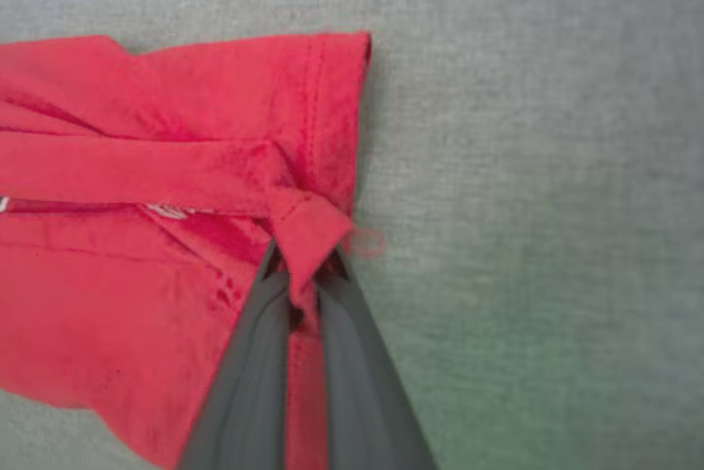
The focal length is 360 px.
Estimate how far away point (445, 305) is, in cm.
9.8
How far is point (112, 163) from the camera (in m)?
0.121
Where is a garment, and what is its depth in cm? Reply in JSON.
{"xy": [83, 174], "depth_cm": 12.4}
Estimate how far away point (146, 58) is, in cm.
12.7
